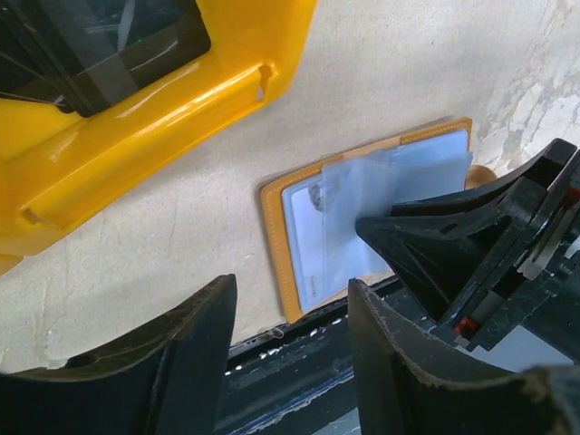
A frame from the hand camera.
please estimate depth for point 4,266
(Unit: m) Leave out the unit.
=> 0.134
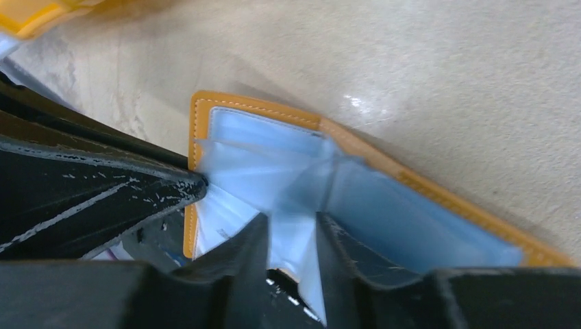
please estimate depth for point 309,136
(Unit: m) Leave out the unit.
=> 0.131
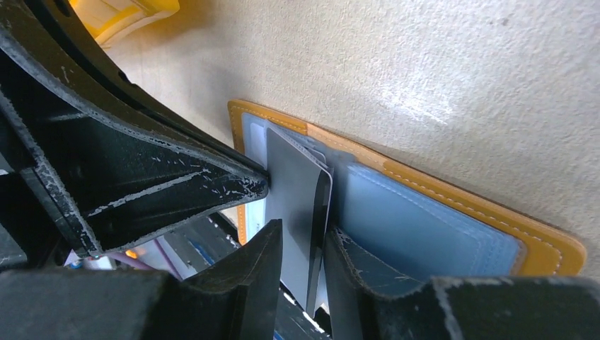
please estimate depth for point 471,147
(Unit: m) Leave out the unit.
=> 0.090
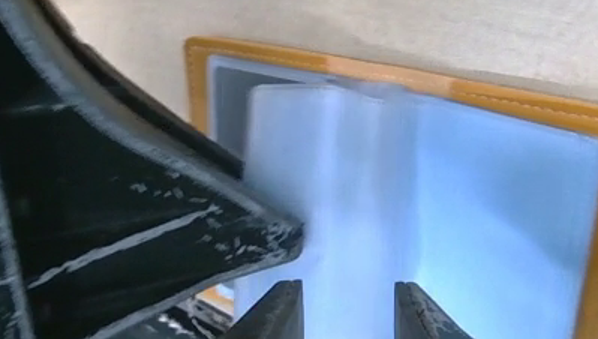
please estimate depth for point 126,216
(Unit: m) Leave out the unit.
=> 0.162
